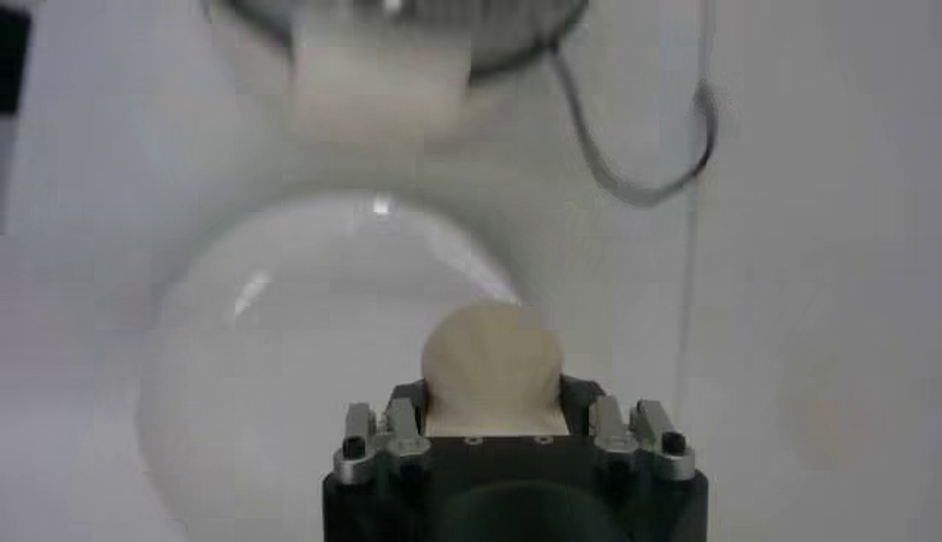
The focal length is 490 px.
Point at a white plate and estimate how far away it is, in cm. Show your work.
Location: (267, 354)
Opposite edges: (173, 507), (413, 207)
Span in pixels = sqrt((413 - 173)**2 + (507 - 207)**2) = 384 px
True span ~ 29.4 cm
Distance from the camera = focal length * true span / span in pixels = 490 * 29.4 / 384 = 37.5 cm
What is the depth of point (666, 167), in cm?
51.2
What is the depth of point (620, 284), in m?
0.492
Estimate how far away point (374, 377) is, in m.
0.415
